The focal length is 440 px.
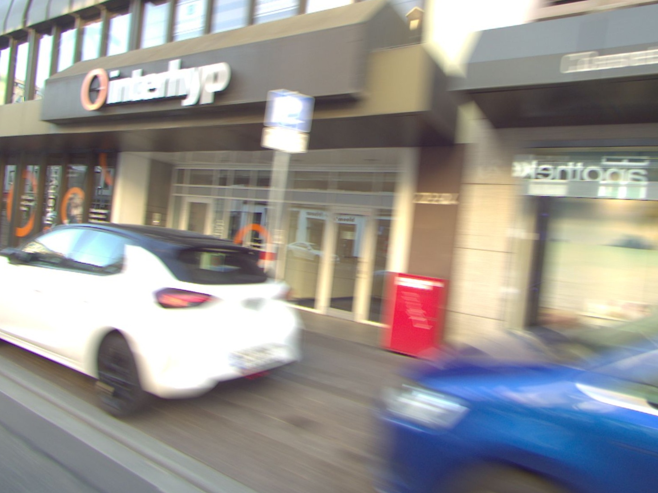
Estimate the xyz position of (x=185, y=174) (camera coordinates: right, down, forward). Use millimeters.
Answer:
(-3897, -1896, 12278)

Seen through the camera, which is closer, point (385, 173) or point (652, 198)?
point (652, 198)

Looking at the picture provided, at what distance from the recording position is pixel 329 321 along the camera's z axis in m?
8.79

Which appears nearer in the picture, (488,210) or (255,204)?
(488,210)

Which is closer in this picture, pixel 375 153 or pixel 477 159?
pixel 477 159

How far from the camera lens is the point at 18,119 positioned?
10.5m

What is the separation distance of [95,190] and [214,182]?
343 centimetres

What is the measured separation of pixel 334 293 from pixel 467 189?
6387 mm

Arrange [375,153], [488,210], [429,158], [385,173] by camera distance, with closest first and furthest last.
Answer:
[488,210] → [429,158] → [375,153] → [385,173]

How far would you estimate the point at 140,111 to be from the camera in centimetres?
754

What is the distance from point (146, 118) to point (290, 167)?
313cm

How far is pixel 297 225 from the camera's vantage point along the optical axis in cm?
1029

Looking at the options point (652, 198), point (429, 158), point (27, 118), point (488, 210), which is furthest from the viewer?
point (27, 118)

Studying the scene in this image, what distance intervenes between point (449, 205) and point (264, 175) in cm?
560

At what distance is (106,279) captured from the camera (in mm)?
3714

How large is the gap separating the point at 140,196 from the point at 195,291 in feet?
28.8

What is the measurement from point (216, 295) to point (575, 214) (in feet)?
15.7

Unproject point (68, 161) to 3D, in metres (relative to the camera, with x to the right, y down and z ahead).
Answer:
(-7.09, -2.23, 12.44)

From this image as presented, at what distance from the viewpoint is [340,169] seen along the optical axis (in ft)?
30.1

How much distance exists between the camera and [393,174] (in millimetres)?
8459

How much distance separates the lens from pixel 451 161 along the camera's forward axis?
632 centimetres

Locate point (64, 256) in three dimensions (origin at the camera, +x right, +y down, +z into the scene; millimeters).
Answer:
(-2368, 88, 4076)

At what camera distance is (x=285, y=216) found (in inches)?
390
